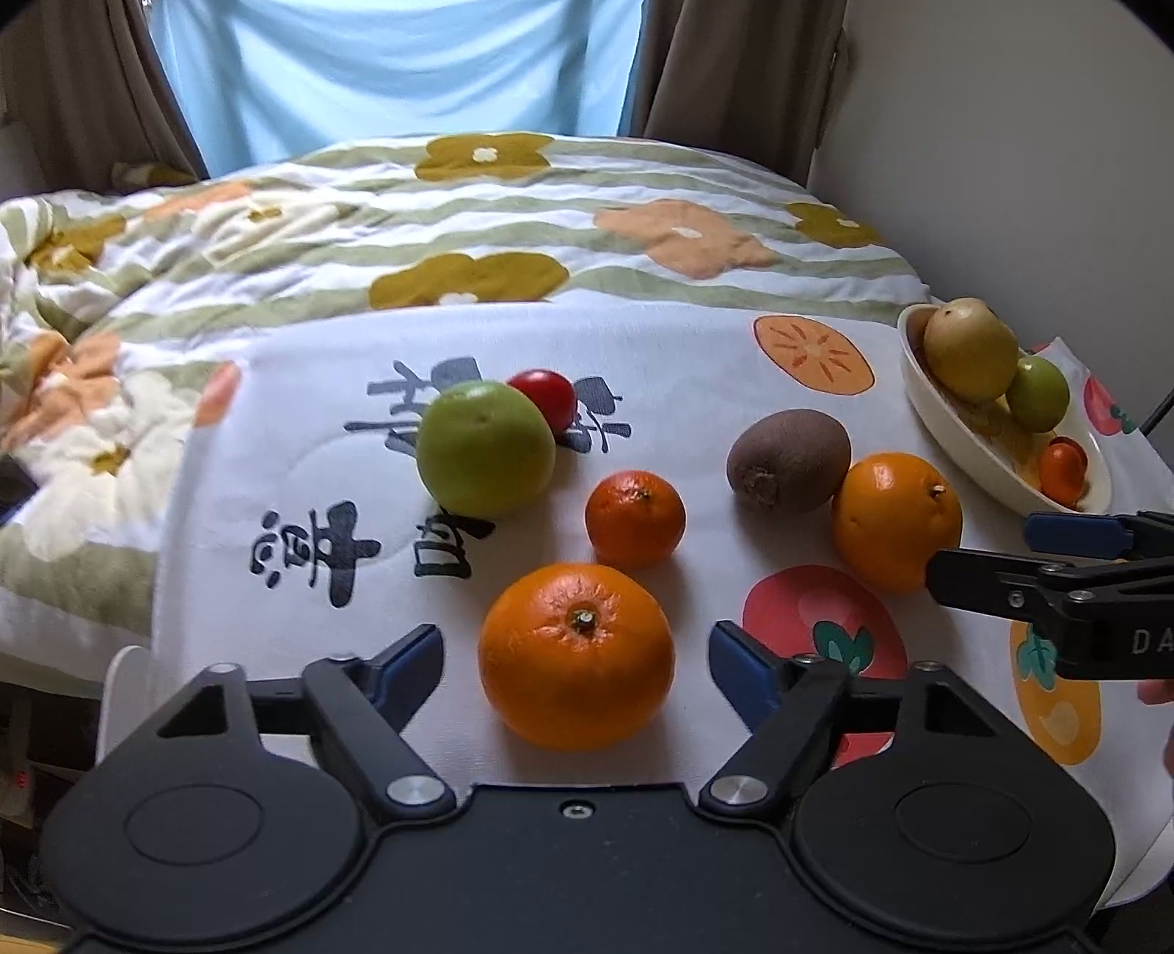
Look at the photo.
Which way would a fan aimed from the green apple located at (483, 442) at the kiwi push the air, left or right as seen by the camera?
Right.

If the kiwi stays put and the red tomato located at (548, 389) is nudged sideways toward it, is the red tomato located at (548, 389) nudged left or right?
Right.

